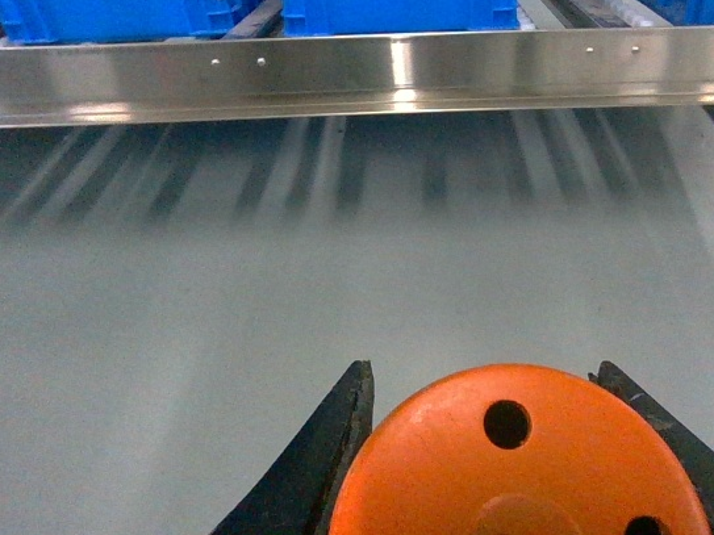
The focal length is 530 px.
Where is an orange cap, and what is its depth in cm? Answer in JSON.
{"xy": [509, 465], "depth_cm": 6.3}
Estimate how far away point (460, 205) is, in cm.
100.6
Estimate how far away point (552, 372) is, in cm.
7.0
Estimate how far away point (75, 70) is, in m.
0.672
